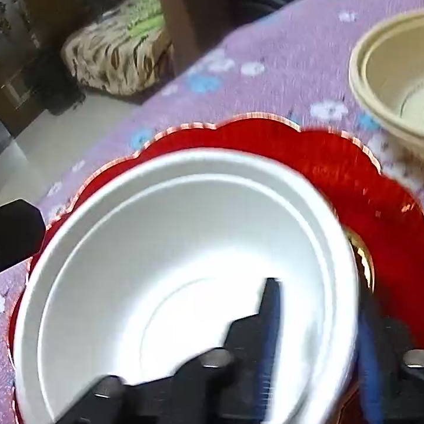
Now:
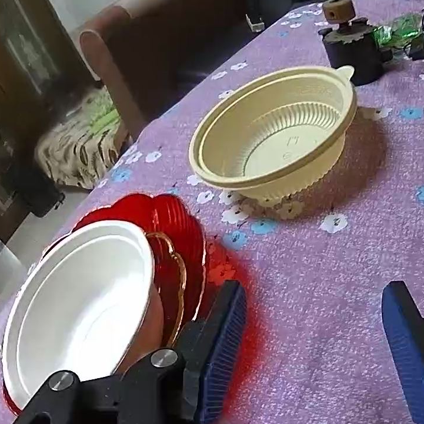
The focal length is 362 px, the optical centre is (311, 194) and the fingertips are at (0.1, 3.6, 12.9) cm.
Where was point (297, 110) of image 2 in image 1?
out of view
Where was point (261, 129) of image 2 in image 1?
[422, 72]
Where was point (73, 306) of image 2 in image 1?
[136, 267]
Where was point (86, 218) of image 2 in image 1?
[171, 138]
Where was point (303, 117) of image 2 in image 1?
out of view
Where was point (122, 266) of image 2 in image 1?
[232, 224]
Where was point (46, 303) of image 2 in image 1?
[93, 255]
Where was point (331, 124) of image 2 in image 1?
out of view
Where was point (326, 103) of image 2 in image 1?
out of view
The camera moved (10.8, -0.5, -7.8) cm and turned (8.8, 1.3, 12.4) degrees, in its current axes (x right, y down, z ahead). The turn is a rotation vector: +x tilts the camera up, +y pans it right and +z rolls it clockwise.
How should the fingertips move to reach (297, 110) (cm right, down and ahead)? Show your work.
Same point in image 1: out of view, so can't triangulate
Depth ≈ 34.1 cm
Right of the camera ≈ -1.3 cm
Down from the camera ≈ -8.1 cm
From the fingertips = (right, down, depth) - fingertips = (-1.3, -8.1, 34.1) - (0.1, 3.6, 12.9) = (-1.4, -11.7, 21.2) cm
Would the fingertips close on that exact spot? no
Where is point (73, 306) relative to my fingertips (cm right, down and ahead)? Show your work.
Same point in image 1: (136, 267)
Lens distortion: too large to triangulate
Depth ≈ 21.8 cm
Right of the camera ≈ -17.8 cm
Down from the camera ≈ 8.4 cm
From the fingertips = (right, down, depth) - fingertips = (-17.8, 8.4, 21.8) - (0.1, 3.6, 12.9) = (-17.9, 4.8, 8.9) cm
Would the fingertips close on that exact spot? no
